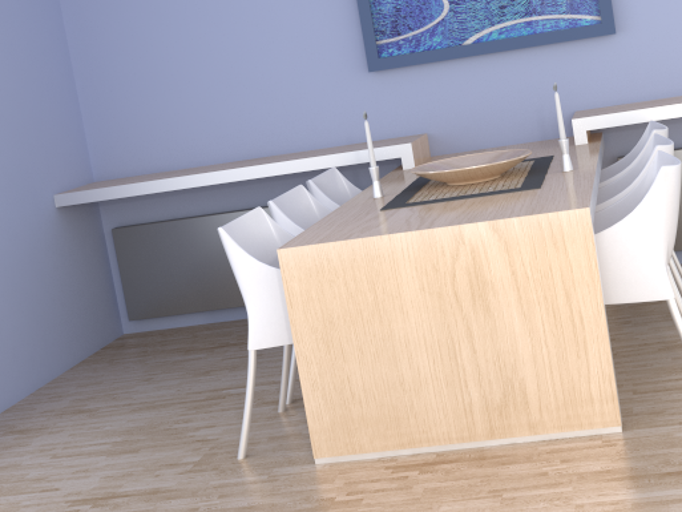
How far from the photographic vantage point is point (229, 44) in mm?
6134

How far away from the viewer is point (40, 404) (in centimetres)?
539

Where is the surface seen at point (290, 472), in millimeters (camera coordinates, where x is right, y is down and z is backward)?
(-157, 694, -3897)

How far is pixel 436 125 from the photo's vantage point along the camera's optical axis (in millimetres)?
5967

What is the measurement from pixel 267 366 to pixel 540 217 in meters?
2.05

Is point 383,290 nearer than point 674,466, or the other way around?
point 674,466

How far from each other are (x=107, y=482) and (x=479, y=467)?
4.36 feet

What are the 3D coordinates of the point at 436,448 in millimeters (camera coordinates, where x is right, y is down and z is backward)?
(309, 616, -3821)

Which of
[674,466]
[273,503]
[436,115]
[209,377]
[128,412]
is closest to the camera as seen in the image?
[674,466]

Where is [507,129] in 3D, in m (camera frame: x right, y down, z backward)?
(0.84, -0.64, -5.88)

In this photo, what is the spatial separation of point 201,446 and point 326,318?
849 mm

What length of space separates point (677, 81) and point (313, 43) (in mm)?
1854

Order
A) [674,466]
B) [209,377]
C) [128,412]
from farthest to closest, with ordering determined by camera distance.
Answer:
[209,377] → [128,412] → [674,466]

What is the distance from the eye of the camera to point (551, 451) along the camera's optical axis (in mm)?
3625

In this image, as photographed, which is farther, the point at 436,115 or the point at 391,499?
the point at 436,115

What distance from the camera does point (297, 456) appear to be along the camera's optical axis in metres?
4.04

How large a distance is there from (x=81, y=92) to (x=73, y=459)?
2.50 m

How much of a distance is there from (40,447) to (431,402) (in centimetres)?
173

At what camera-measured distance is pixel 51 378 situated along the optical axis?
19.1 feet

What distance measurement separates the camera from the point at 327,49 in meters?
6.02

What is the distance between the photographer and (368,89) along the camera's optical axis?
6.01 m

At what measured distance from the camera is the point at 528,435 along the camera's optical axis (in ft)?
12.3

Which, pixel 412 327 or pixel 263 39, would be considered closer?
pixel 412 327
